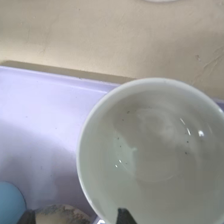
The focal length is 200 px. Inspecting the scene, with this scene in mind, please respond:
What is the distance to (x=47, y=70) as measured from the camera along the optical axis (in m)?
0.227

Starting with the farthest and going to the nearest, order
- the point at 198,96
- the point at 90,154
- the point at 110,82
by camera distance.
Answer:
the point at 110,82 > the point at 90,154 > the point at 198,96

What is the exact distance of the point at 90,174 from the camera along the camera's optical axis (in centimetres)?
13.5

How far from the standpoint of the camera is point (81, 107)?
216mm

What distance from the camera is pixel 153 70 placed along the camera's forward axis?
206mm

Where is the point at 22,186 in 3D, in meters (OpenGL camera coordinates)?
(-0.110, -0.084, -0.229)

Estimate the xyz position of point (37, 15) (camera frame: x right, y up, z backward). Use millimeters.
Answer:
(-91, 110, -230)

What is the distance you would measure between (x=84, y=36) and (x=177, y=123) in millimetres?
126

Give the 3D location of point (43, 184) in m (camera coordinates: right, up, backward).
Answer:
(-0.080, -0.078, -0.224)

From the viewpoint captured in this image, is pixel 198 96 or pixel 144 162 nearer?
pixel 198 96

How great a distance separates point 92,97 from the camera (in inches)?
8.43

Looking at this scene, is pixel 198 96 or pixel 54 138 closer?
pixel 198 96

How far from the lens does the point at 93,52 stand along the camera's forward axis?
0.217m

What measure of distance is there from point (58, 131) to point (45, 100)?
3.8cm

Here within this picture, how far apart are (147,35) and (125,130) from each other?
9.0 cm

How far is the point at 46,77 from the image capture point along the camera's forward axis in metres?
0.222

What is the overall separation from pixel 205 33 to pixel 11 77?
8.31 inches

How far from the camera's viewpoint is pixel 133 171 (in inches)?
8.10

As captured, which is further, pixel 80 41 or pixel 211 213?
pixel 80 41

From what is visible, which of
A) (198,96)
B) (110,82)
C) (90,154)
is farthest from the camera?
(110,82)

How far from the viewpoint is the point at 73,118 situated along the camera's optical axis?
0.218 meters

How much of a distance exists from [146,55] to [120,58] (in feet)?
0.086

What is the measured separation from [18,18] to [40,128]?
13.4cm
